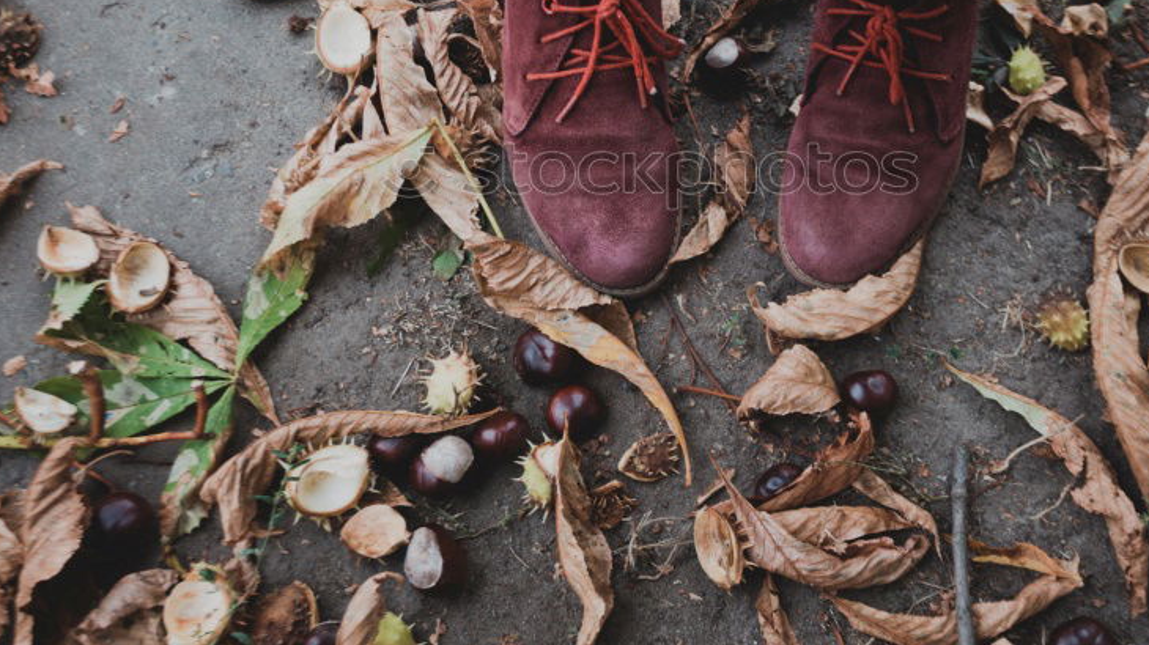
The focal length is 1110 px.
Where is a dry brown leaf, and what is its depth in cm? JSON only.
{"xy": [1123, 309], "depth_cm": 58.2}
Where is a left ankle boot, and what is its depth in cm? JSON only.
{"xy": [875, 114], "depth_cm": 59.4}
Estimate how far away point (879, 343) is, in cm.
59.9
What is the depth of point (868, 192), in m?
0.595
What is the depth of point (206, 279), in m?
0.624
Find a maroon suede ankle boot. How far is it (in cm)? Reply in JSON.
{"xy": [591, 107], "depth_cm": 60.5}
